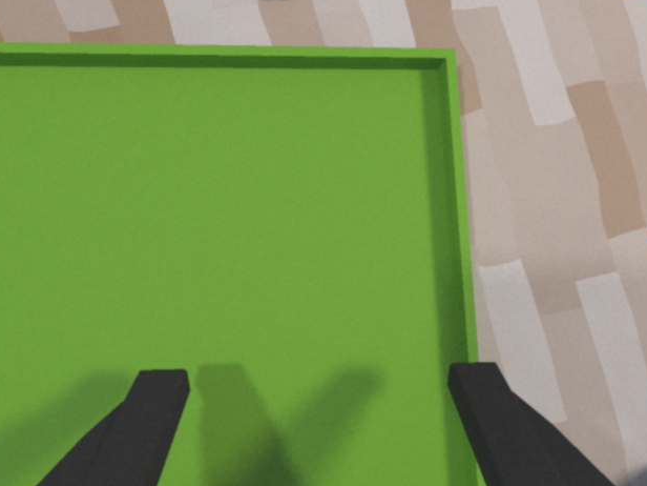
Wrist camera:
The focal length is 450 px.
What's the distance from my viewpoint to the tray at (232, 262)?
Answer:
5 inches
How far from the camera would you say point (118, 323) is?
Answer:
5 inches
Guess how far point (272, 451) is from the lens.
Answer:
5 inches
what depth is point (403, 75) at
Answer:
5 inches
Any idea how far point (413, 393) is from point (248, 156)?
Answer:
3 inches
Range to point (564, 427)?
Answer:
5 inches
